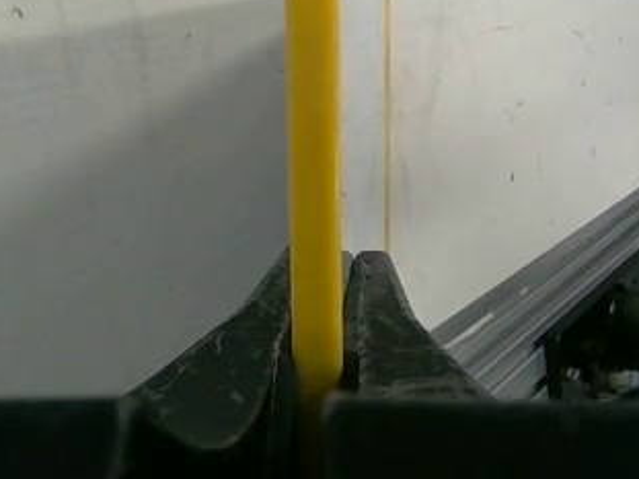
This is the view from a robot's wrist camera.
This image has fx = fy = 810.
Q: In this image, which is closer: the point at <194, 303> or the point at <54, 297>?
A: point at <54, 297>
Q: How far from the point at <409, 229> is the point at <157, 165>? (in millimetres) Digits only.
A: 166
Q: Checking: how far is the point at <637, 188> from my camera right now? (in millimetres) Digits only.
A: 681
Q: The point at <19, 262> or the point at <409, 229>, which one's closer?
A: point at <19, 262>
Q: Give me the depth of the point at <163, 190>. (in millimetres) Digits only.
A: 305
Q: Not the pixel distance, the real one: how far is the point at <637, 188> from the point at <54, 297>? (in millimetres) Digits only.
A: 548
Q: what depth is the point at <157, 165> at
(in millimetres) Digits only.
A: 302
